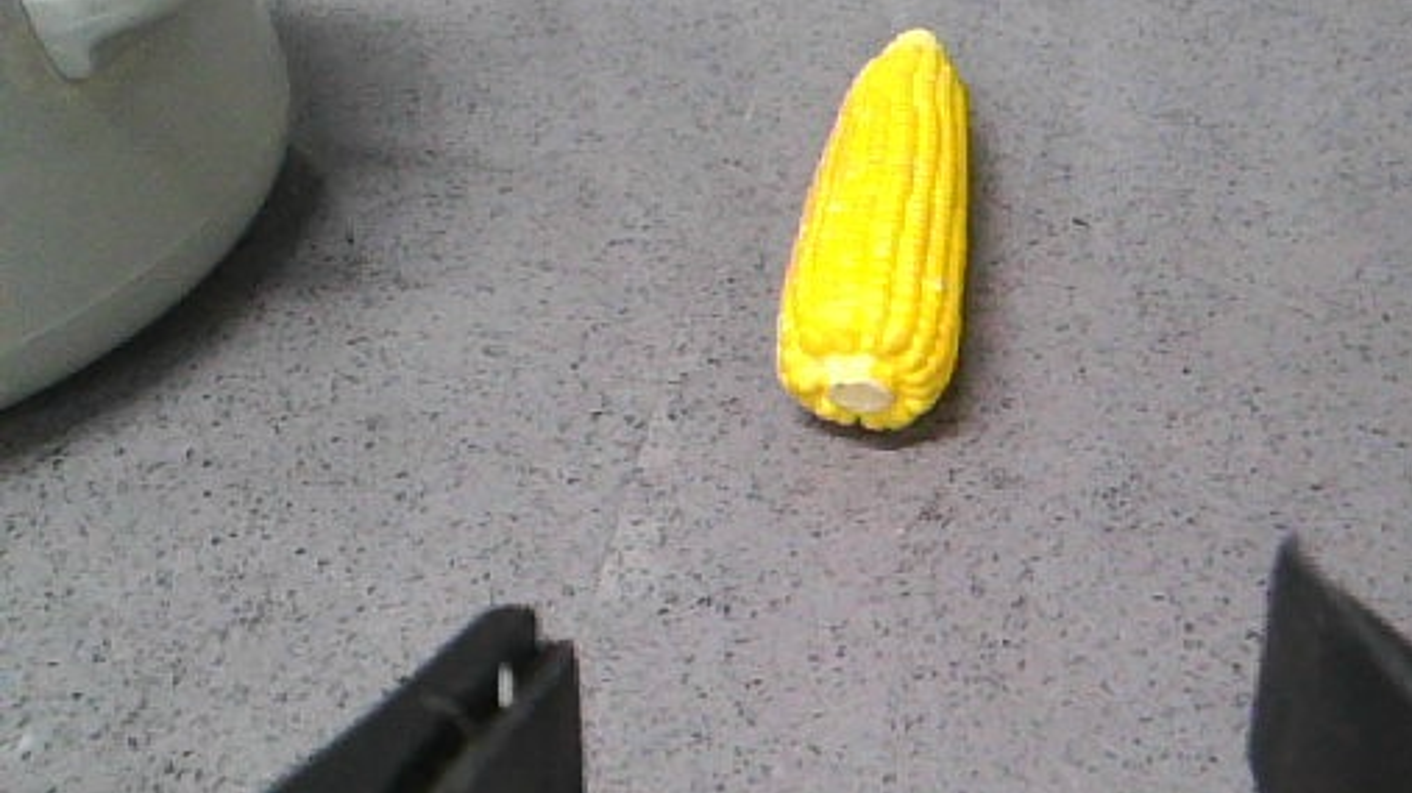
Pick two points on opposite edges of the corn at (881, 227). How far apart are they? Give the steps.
Physical size ≈ 4.8 cm
Edge pixels: (802, 216), (964, 239)
Size in pixels = sqrt((964 - 802)^2 + (239 - 216)^2) = 164 px
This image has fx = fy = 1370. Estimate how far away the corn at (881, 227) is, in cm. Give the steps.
Distance = focal length * physical size / size in pixels = 1370 * 4.8 / 164 = 40.1 cm
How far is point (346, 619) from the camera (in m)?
0.348
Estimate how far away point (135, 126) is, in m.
0.375
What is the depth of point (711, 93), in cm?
51.9
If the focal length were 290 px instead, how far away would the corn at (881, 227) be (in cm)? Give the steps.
Distance = focal length * physical size / size in pixels = 290 * 4.8 / 164 = 8.5 cm
